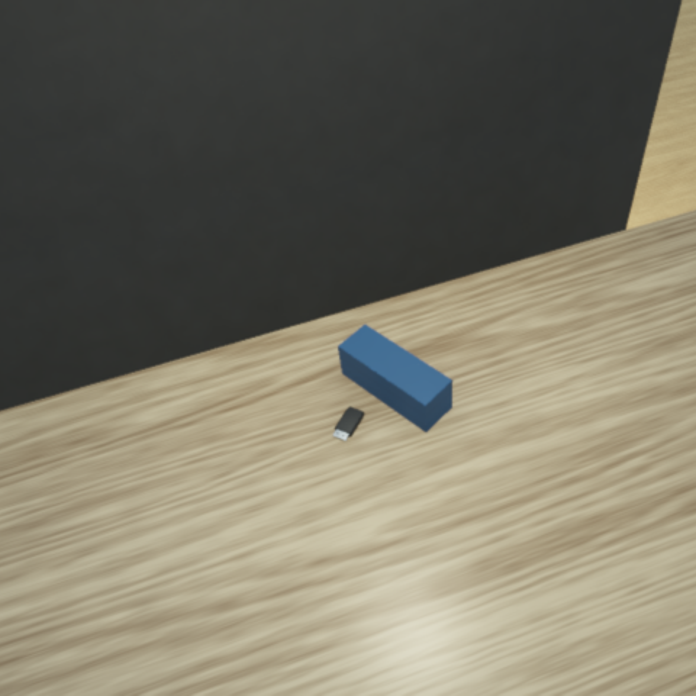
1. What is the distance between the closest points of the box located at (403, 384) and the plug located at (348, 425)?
30 mm.
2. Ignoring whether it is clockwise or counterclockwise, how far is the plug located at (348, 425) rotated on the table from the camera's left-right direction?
62°.
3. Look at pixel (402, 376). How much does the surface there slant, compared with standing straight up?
90°.
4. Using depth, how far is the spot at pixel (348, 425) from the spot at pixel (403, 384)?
90 mm.
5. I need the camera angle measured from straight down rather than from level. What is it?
42°.
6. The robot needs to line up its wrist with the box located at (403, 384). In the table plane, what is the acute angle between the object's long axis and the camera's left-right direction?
45°.
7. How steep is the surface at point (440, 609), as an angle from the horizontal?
0°.
